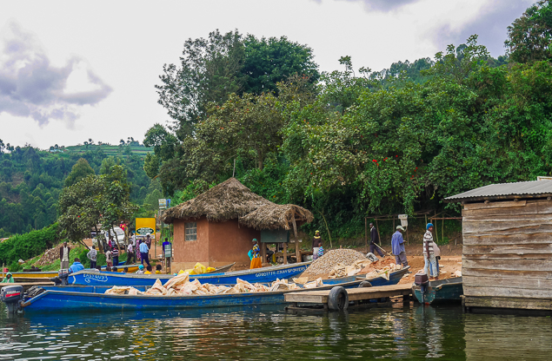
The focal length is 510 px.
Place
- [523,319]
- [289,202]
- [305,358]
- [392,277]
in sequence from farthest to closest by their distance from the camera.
1. [289,202]
2. [392,277]
3. [523,319]
4. [305,358]

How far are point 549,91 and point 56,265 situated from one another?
1451 inches

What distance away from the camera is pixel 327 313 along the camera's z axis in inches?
541

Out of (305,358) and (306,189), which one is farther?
(306,189)

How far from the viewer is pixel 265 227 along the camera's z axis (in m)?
22.6

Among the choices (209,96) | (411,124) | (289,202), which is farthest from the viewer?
(209,96)

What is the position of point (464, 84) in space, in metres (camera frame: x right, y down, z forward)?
(9.22, -4.70, 25.11)

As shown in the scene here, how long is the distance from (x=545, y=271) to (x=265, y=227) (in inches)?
500

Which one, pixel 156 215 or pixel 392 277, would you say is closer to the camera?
pixel 392 277

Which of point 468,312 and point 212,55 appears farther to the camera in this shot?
point 212,55

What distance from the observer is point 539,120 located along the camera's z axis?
22674 mm

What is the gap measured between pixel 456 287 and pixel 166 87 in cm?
3201

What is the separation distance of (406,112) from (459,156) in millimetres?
3376

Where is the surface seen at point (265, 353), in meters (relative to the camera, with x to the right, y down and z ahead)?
(-0.18, 2.99, 8.82)

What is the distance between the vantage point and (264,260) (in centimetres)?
2424

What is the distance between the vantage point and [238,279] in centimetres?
1614

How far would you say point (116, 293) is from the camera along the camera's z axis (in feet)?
49.6

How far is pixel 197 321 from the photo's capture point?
13.3m

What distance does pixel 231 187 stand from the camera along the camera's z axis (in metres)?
25.1

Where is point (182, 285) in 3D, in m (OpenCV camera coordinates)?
(-2.87, 3.25, 15.68)

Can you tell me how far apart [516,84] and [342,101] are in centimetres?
1097

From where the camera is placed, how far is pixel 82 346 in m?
10.1

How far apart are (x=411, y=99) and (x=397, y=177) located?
4.19 m
